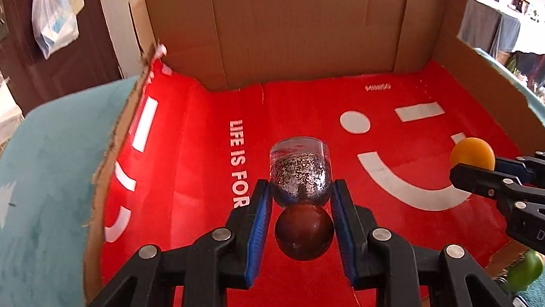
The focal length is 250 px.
Give your best guess for how wide the silver glitter ball near x=300, y=164 is. (Unit: centimetres) -> 2.9cm
Please tell me the depth of the silver glitter ball near x=300, y=164 as seen from the camera. (Unit: centimetres) -> 11.1cm
How far is the shallow cardboard box near x=234, y=29 from me, looking through this camera (centimetres)? -> 23.4cm
